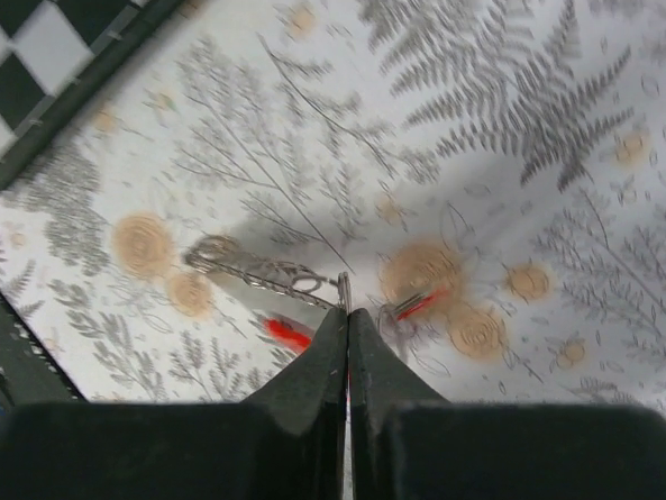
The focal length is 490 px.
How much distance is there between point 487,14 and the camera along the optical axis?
0.236 metres

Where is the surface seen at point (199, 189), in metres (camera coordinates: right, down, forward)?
(-0.078, -0.035, 0.288)

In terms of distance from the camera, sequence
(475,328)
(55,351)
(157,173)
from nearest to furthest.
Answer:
1. (475,328)
2. (157,173)
3. (55,351)

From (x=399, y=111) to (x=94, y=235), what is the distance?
20.3cm

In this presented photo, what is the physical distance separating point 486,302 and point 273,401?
0.204 meters

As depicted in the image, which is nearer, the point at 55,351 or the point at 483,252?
the point at 483,252

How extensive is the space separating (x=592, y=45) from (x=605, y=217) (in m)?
0.083

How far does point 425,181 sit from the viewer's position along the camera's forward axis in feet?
0.842

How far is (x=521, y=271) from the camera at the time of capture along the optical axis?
0.827 feet

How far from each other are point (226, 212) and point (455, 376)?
16.2 centimetres

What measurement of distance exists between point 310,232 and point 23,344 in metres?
0.223

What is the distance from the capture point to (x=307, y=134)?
26.8 cm

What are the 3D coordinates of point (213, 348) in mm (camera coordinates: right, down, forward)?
(-74, 62, 304)

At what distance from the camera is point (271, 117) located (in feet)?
0.889

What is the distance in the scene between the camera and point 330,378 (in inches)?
3.55

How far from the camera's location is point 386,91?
254 millimetres

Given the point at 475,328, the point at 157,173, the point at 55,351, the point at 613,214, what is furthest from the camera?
the point at 55,351

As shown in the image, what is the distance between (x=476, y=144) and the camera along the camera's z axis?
247 millimetres

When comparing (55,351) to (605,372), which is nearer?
(605,372)

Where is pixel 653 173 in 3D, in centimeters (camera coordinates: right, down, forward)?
(15.6, -3.7, 23.0)

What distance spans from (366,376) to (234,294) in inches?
8.44

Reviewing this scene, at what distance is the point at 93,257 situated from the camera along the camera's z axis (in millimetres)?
314

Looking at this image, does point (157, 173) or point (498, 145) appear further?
point (157, 173)
